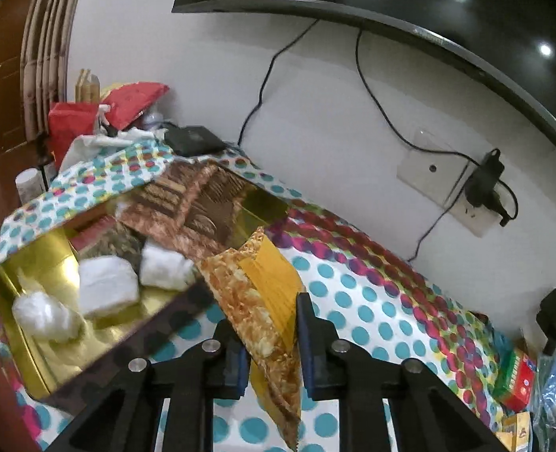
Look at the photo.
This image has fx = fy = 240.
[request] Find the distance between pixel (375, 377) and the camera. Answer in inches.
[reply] ~2.4 in
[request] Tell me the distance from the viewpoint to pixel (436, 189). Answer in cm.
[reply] ~30.2 cm
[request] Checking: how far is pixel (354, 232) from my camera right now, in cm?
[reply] ~39.8 cm
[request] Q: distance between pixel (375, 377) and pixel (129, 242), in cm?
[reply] ~22.4 cm
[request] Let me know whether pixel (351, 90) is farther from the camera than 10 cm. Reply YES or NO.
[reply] YES
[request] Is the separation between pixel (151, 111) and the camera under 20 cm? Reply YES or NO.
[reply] NO
